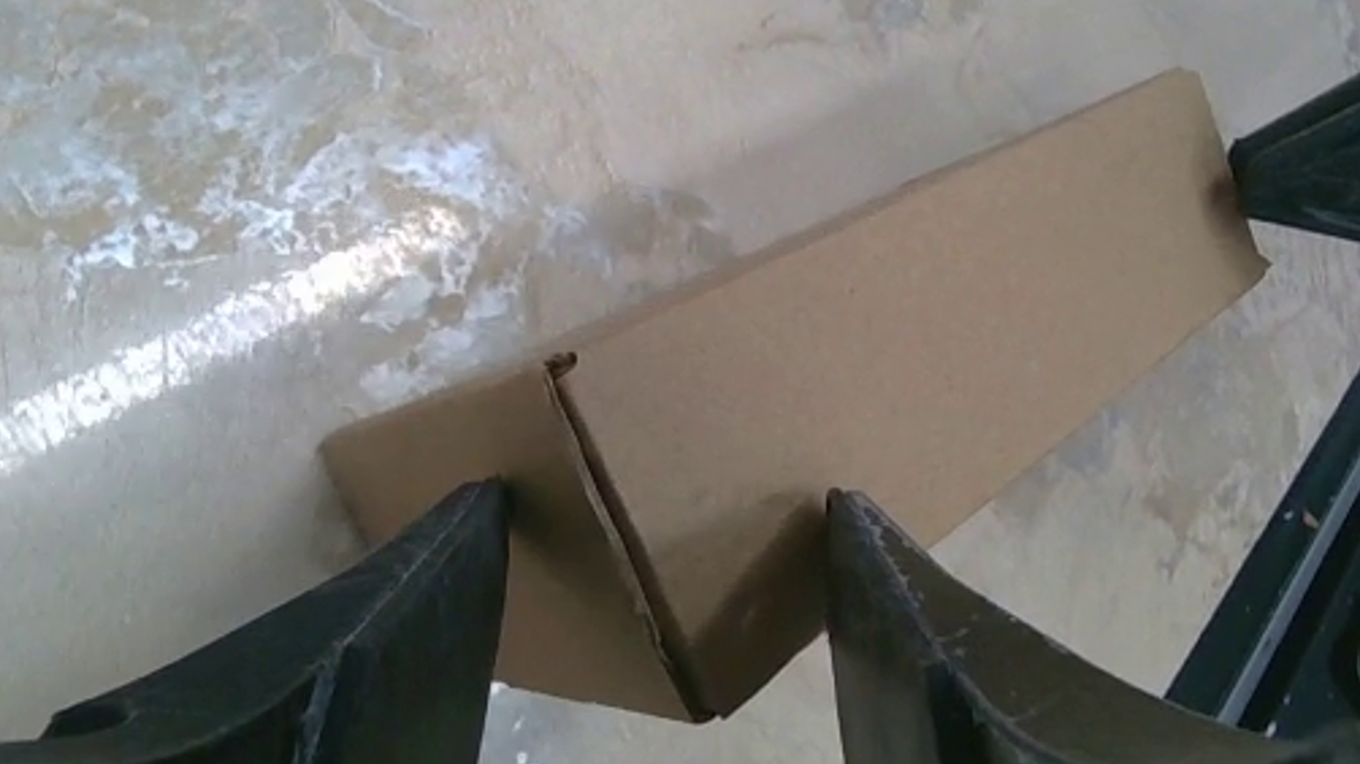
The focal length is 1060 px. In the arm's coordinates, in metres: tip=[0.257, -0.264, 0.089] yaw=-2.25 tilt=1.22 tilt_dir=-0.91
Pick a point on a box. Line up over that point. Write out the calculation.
Box: pixel (917, 345)
Going straight down, the gripper lands at: (663, 513)
Error right in the picture ≈ 0.039 m
Error up in the picture ≈ 0.028 m
Picture right, in the arm's axes = (cos(yaw), sin(yaw)) = (cos(-2.25), sin(-2.25)) = (-0.628, -0.778)
Picture up, in the arm's axes = (-sin(yaw), cos(yaw)) = (0.778, -0.628)
Move = error right × picture right + error up × picture up = 0.039 × (-0.628, -0.778) + 0.028 × (0.778, -0.628) = (-0.003, -0.048) m
Goal = tip + move = (0.257, -0.264) + (-0.003, -0.048) = (0.254, -0.312) m
Distance to move = √((-0.003)² + (-0.048)²) = 0.048 m
Lined up already (within 0.02 m)? 0.048 ≥ 0.02, so no
